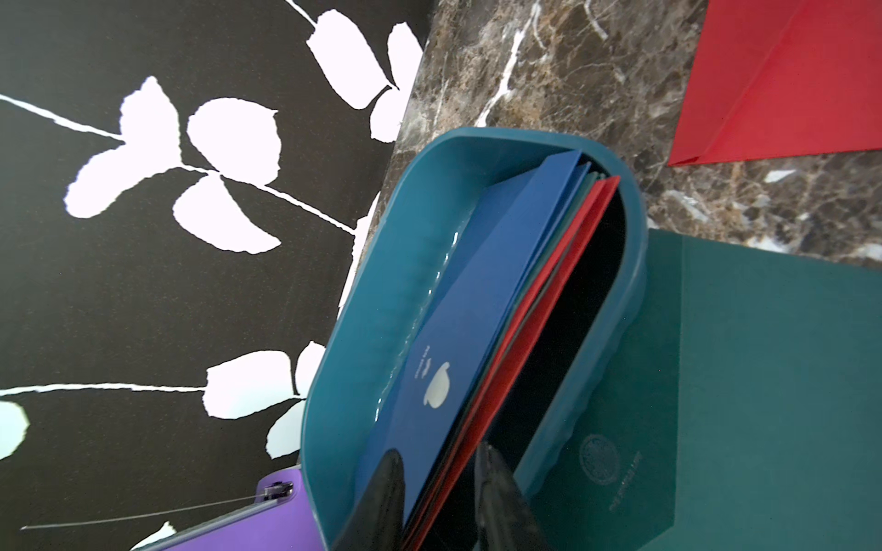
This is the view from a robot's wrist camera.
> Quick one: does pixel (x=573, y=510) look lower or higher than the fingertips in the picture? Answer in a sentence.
Pixel (x=573, y=510) is lower in the picture.
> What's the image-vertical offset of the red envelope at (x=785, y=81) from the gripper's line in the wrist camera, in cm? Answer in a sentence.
The up/down move of the end effector in its own frame that lines it up with the red envelope at (x=785, y=81) is 10.2 cm up.
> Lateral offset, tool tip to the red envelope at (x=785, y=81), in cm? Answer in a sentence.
Laterally, the red envelope at (x=785, y=81) lies away from the gripper tips by 15.5 cm right.
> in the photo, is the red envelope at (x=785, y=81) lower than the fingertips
No.
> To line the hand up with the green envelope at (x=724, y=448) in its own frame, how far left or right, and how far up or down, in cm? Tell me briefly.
It's 11.7 cm right and 2.5 cm down.
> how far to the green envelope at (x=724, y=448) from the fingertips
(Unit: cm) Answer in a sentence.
Measured from the fingertips, the green envelope at (x=724, y=448) is 12.2 cm away.
